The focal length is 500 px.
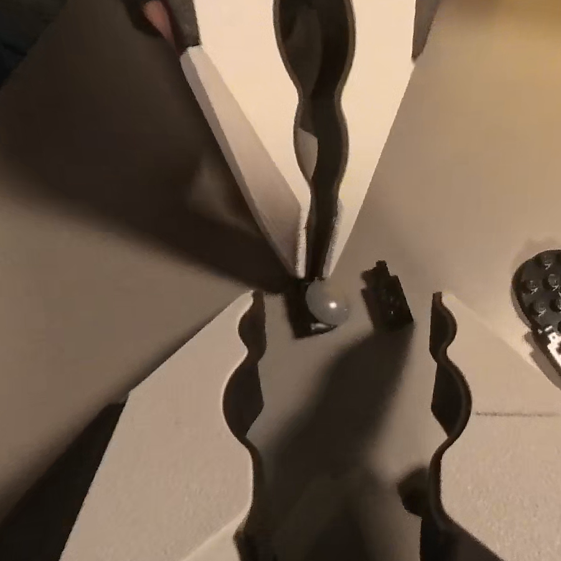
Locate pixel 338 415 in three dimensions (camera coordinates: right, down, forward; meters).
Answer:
(0.018, 0.041, 0.143)

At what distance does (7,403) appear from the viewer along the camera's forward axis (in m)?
0.14

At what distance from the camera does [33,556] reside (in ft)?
0.22

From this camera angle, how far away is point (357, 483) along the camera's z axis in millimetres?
135

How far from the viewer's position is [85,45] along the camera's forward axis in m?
0.20

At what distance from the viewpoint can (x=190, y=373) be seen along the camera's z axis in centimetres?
10.3

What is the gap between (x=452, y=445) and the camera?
0.08m

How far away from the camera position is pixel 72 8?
0.676ft

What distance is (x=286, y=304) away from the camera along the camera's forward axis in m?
0.16

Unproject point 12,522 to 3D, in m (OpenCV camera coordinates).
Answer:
(-0.038, 0.036, 0.074)

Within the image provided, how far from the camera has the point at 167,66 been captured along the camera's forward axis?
0.20 metres
